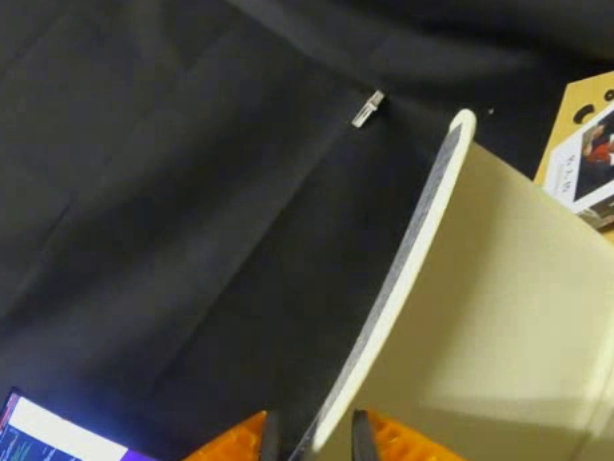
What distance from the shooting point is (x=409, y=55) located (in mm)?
850

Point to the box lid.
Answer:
(383, 298)

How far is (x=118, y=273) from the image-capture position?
0.79 m

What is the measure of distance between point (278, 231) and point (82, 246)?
1.301 ft

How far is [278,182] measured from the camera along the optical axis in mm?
896

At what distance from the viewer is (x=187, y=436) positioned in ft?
2.57

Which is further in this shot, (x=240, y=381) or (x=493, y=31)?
(x=240, y=381)

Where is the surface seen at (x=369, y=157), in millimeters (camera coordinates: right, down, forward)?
(137, -187, 953)

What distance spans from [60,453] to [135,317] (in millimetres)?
355

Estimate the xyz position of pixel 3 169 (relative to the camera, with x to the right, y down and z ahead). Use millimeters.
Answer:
(-634, -149, 749)

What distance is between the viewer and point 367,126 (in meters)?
0.96

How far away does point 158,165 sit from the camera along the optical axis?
32.70 inches

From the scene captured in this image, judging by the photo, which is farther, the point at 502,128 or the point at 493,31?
the point at 502,128

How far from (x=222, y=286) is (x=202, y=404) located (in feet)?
0.92

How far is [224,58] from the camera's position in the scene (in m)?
0.90

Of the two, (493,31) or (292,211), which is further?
(292,211)

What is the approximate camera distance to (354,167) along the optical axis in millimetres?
942

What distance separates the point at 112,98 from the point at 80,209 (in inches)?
11.02
